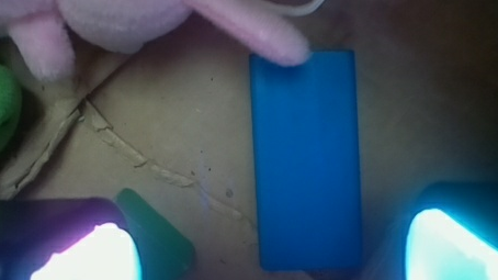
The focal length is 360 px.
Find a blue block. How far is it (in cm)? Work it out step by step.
Position in the image: (305, 104)
Opposite edges: (254, 164), (358, 158)
Span in pixels = √((358 - 254)² + (164 - 158)²) = 104 px
Actual span ≈ 2.9 cm
Depth = focal length × actual span / span in pixels = 360 × 2.9 / 104 = 10.0 cm
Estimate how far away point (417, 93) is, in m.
0.112
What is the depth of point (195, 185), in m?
0.111
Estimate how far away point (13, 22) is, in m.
0.076
